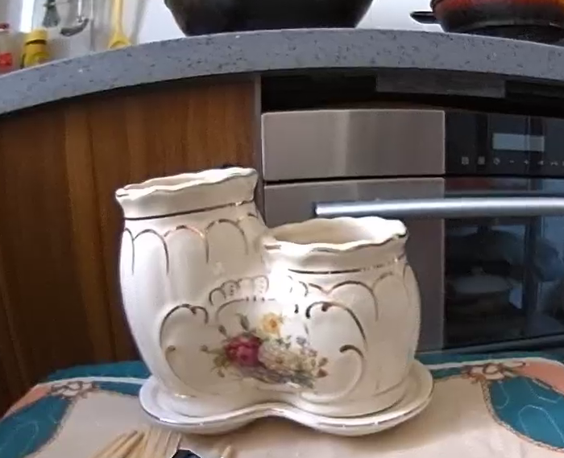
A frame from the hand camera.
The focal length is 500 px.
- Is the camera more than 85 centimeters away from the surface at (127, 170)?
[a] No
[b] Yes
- a
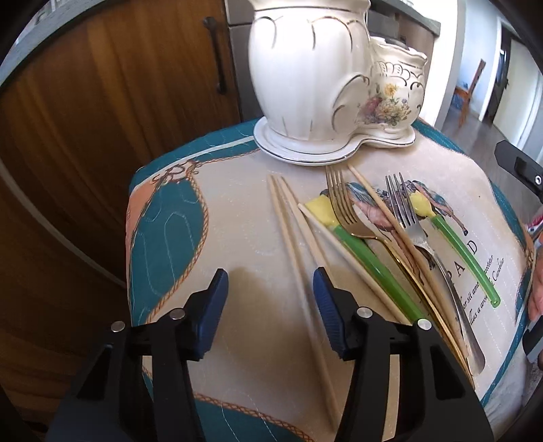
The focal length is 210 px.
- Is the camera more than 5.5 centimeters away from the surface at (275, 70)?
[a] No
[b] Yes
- b
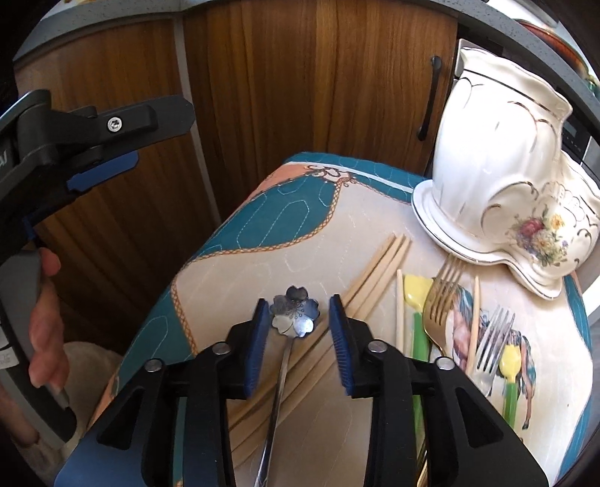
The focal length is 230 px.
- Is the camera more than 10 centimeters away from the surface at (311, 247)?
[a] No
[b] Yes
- b
